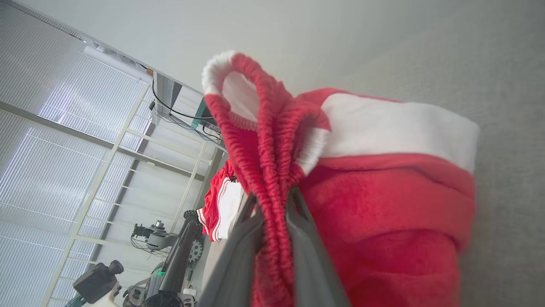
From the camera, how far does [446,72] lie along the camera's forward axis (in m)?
0.17

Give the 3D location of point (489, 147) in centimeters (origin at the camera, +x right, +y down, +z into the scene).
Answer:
(13.1, -1.4, 12.1)

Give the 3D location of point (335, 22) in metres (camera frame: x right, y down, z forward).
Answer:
(0.148, -0.345, 0.479)

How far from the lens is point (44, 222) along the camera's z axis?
1558 millimetres

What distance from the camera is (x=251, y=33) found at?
22.82 inches

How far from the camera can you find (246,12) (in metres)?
0.52

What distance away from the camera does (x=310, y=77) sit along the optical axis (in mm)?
668

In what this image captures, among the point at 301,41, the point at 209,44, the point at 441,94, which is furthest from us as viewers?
the point at 209,44

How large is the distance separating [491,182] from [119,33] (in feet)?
3.30

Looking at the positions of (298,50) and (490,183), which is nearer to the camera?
(490,183)

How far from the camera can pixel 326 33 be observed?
0.51 meters

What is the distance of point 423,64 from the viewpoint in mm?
195

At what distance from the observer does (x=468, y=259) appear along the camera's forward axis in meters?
0.11

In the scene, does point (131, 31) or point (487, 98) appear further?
point (131, 31)

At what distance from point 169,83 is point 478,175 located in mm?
1057

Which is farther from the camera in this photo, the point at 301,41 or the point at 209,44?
the point at 209,44

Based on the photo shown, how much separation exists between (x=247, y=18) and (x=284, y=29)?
0.329 ft

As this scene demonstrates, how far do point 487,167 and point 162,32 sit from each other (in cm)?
84.4

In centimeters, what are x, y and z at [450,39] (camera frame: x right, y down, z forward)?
(16.1, -11.8, 18.0)

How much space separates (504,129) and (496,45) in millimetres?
75

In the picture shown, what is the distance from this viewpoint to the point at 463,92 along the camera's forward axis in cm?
14.9

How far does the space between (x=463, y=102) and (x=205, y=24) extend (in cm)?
66.8

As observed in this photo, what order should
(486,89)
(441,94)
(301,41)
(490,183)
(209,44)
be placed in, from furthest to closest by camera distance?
(209,44) > (301,41) > (441,94) > (486,89) > (490,183)
